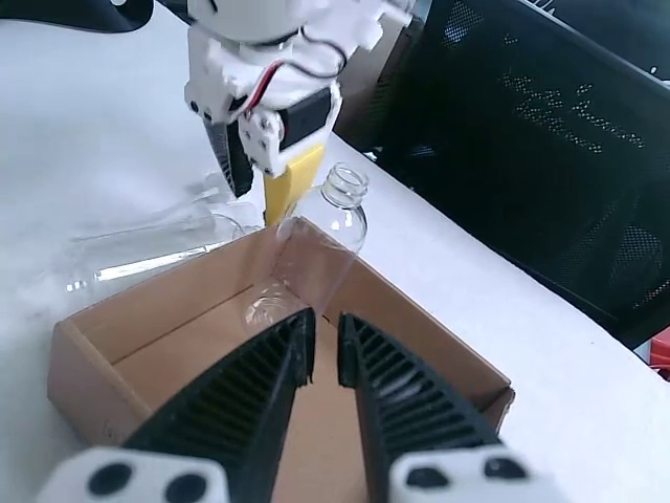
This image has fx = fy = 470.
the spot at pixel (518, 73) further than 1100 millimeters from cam No
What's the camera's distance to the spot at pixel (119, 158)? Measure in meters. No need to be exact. 0.37 meters
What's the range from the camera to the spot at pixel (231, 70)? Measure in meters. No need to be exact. 0.21 meters
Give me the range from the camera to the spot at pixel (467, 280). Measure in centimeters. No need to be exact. 42 centimeters
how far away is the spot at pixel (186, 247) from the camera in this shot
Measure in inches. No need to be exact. 13 inches
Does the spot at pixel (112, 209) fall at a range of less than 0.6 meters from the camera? Yes
